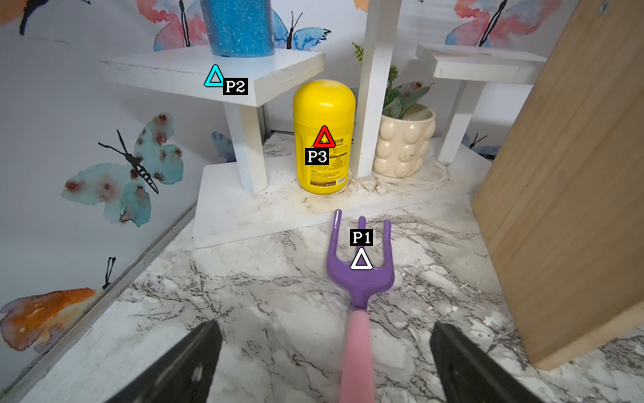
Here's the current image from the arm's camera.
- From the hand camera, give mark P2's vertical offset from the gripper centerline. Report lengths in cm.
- up by 9.3 cm
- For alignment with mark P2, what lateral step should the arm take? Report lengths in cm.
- left by 7.9 cm
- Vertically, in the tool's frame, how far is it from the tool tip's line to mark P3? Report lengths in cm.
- up by 3.9 cm
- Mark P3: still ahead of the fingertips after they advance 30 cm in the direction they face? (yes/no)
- no
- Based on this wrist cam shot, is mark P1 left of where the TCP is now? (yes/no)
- no
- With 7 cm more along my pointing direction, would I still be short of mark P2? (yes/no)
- yes
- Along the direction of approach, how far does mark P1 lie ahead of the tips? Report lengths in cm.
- 13.1 cm
